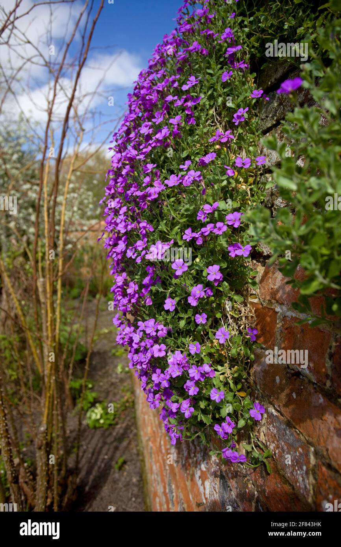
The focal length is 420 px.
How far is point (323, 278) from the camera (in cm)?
38.7
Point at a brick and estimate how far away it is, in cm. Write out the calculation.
Location: (290, 448)
Edges: (267, 409), (308, 498)
Size in the image = √((308 − 267)² + (498 − 409)²) = 98 px
Physical size ≈ 11.5 cm
Depth = focal length × physical size ÷ size in the image = 420 × 11.5 ÷ 98 = 49.3 cm
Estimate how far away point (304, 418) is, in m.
0.48
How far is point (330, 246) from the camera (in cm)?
39.6
